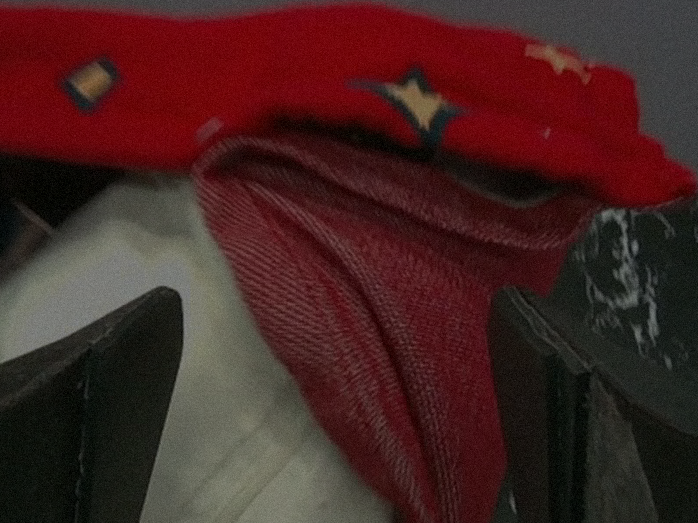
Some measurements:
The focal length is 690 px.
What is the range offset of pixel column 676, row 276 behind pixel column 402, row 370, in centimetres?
~53.6 centimetres
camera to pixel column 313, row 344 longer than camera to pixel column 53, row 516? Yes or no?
Yes
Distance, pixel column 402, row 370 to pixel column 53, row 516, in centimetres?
~9.5 centimetres
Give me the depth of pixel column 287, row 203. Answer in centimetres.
~17.6 centimetres
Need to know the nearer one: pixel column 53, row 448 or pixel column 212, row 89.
Pixel column 53, row 448
